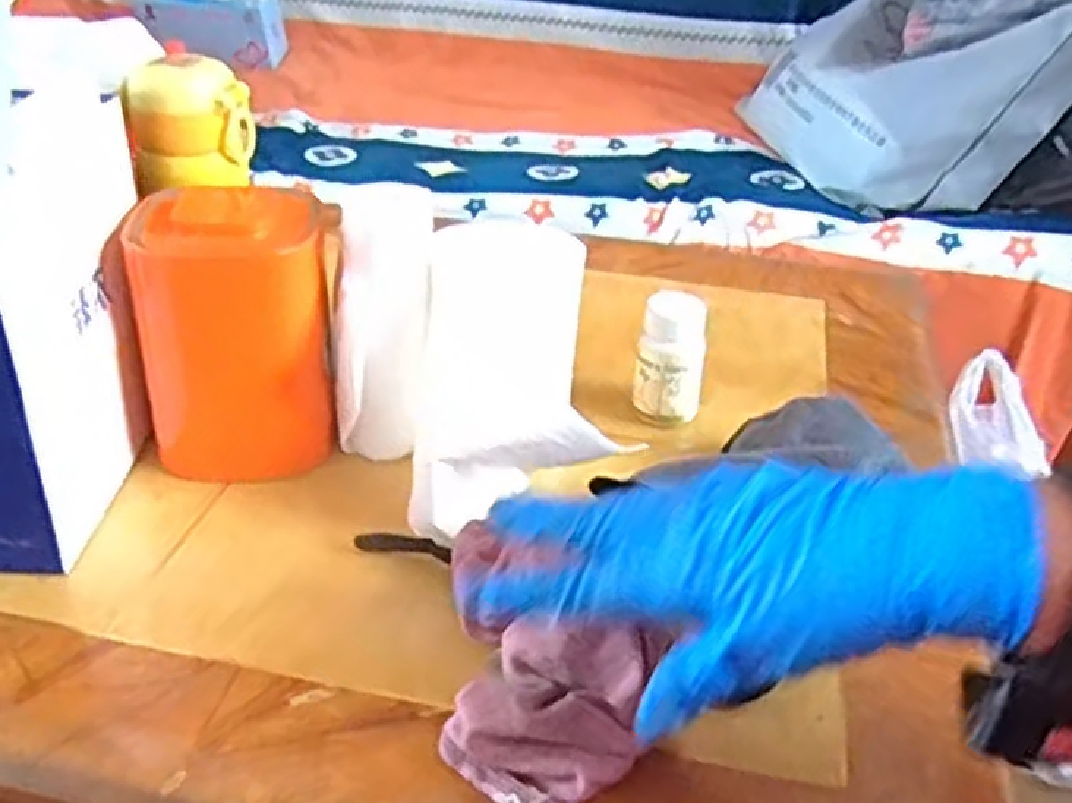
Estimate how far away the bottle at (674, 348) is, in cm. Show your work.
Edge pixels: (679, 289), (662, 422)
Actual span ≈ 8.5 cm
Apparent span = √((679 − 662)² + (422 − 289)²) = 134 px
Focal length ≈ 1050 px
Depth = focal length × actual span ÷ apparent span = 1050 × 8.5 ÷ 134 = 66.6 cm
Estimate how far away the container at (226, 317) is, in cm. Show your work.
Edge pixels: (226, 187), (226, 482)
Actual span ≈ 17.5 cm
Apparent span = 482 − 187 = 295 px
Depth = focal length × actual span ÷ apparent span = 1050 × 17.5 ÷ 295 = 62.3 cm
